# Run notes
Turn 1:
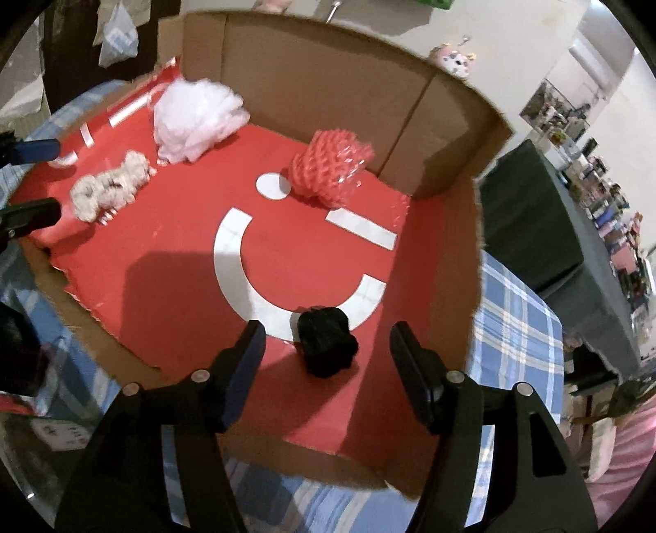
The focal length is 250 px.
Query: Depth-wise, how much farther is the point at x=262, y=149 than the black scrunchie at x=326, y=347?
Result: 10.2 cm
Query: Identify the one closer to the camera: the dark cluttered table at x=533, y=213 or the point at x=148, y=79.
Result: the point at x=148, y=79
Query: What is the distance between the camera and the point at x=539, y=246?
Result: 50.5 cm
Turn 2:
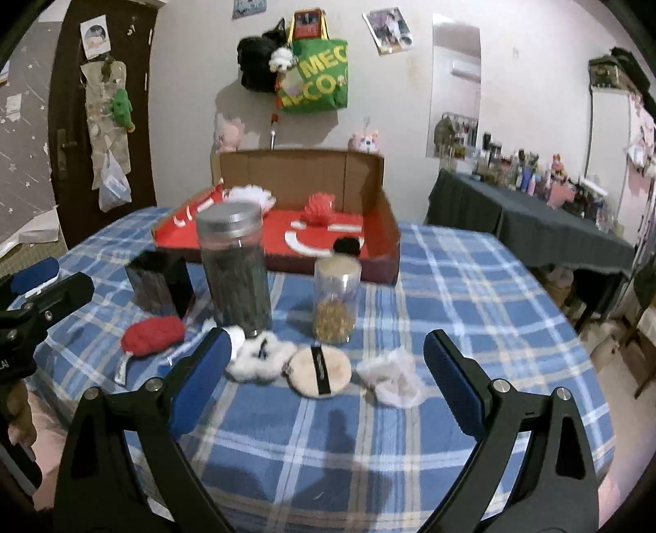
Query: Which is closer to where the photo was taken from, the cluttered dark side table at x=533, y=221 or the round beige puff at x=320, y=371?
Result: the round beige puff
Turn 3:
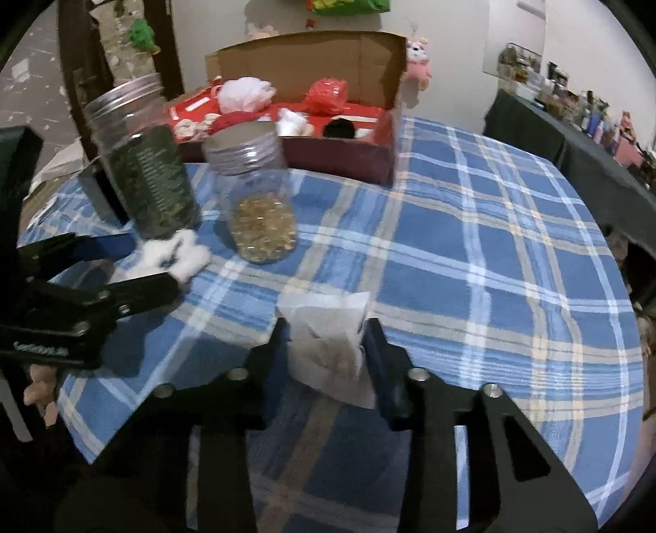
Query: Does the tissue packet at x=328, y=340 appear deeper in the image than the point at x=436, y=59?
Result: nope
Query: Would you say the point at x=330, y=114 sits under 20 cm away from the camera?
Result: nope
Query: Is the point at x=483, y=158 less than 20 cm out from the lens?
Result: nope
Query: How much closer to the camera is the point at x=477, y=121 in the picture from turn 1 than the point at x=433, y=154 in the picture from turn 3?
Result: 8.6 cm
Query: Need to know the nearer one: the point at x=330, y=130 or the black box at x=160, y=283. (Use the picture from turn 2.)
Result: the black box at x=160, y=283
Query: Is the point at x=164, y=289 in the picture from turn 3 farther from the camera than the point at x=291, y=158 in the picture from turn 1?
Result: nope
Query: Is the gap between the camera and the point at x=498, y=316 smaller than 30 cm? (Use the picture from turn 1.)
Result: yep
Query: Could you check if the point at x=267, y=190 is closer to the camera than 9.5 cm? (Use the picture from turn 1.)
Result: nope
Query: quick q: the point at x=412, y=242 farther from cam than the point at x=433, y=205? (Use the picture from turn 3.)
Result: nope
